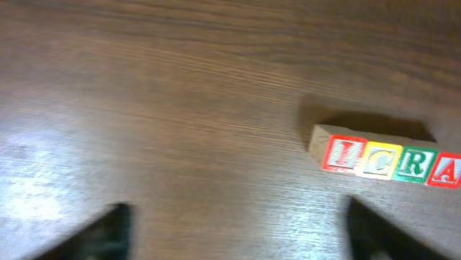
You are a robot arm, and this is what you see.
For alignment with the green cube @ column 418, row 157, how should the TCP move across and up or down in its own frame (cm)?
right by 15.1 cm, down by 2.9 cm
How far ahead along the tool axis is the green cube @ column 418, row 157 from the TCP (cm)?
roughly 8.6 cm
